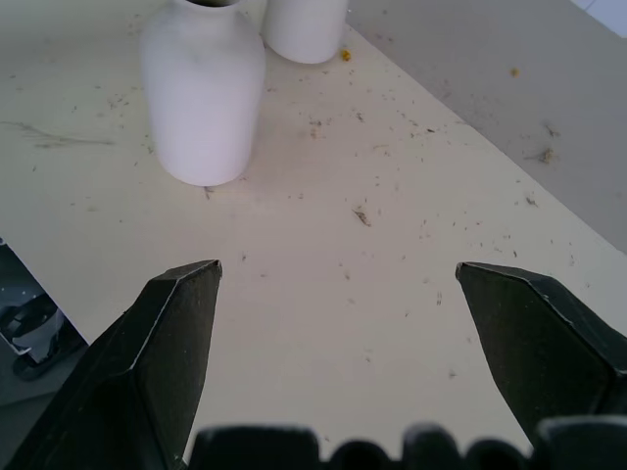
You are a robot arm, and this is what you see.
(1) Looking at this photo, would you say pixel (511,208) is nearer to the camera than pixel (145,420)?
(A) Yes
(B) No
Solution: B
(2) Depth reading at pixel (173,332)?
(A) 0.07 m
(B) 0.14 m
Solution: A
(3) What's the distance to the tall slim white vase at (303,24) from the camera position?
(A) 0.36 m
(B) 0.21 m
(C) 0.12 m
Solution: A
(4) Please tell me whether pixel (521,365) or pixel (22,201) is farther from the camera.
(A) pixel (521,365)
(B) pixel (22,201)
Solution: B
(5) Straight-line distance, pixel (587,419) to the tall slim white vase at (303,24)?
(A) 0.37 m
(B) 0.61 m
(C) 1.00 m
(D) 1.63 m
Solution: A
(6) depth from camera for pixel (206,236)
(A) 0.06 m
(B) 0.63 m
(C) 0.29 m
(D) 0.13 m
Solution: C
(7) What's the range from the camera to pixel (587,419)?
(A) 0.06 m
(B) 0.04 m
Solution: A
